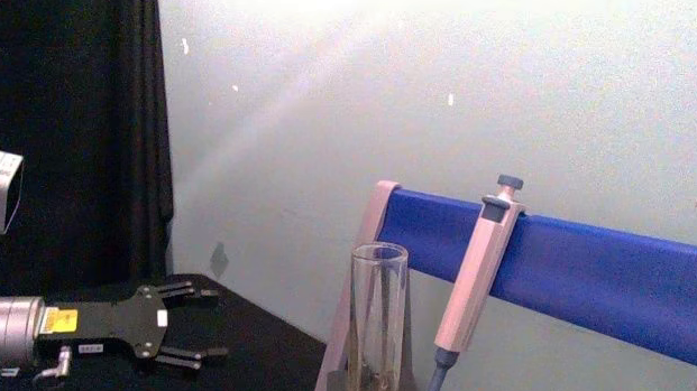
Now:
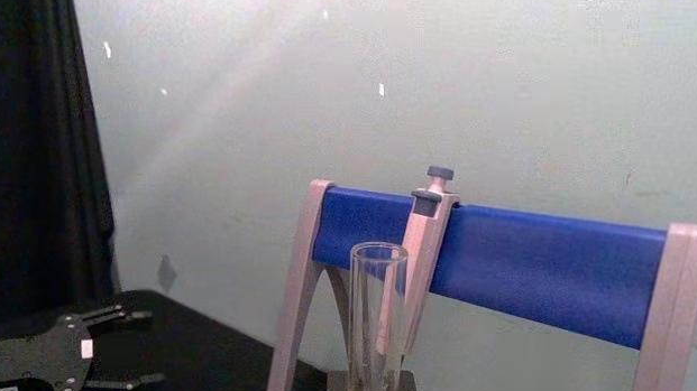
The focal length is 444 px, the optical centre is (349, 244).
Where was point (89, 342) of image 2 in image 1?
[164, 312]
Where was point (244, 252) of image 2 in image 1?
[298, 246]
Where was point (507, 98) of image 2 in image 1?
[578, 114]
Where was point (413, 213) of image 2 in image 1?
[481, 218]
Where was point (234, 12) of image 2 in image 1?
[310, 17]
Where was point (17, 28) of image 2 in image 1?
[106, 23]
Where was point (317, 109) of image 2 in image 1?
[383, 113]
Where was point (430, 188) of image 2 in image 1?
[499, 196]
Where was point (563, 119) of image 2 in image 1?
[634, 138]
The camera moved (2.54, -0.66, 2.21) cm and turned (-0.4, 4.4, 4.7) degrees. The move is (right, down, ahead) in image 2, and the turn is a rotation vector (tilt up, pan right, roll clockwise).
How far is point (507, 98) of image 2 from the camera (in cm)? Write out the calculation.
In image 1: (578, 114)
Lens distortion: small
Without the rotation = (578, 114) rotated by (0.4, -4.4, -4.7) degrees = (526, 99)
Disparity in x = 526 − 507 = 19 px
Pixels from centre = 526 − 349 = 177 px
Depth = (focal length × move right − pixels from centre × move ahead) ÷ disparity = (444 × 2.54 − 177 × 2.21) ÷ 19 = (1127.76 − 391.17) ÷ 19 = 736.59 ÷ 19 = 38.8 cm
